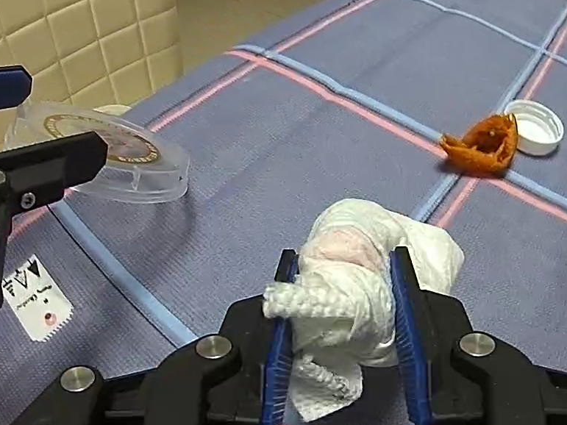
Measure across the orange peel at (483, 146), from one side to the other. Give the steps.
Real size ≈ 3.2 cm
Edges: (474, 124), (496, 176)
Size in the image = √((496 - 474)² + (176 - 124)²) = 56 px
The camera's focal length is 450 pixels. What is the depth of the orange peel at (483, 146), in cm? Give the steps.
Depth = focal length · real size / size in the image = 450 · 3.2 / 56 = 25.7 cm
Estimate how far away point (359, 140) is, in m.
0.251
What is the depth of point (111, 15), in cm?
53.2
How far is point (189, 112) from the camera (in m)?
0.258
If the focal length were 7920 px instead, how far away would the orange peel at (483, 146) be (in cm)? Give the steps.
Depth = focal length · real size / size in the image = 7920 · 3.2 / 56 = 452.6 cm
